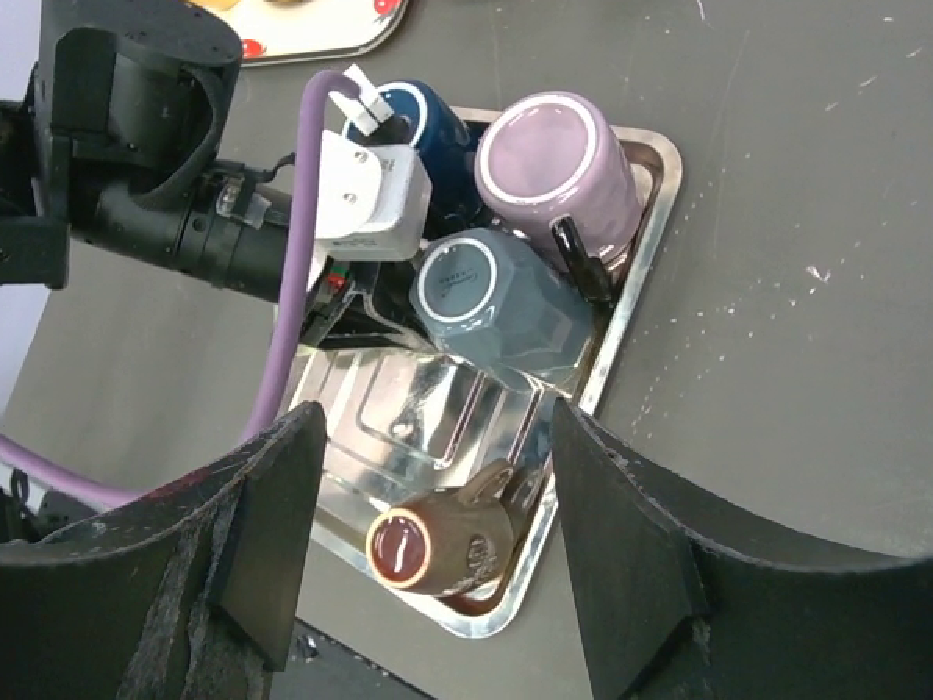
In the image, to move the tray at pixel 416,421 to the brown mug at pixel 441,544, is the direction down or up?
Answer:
down
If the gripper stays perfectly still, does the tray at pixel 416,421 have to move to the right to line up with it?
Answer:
Yes.
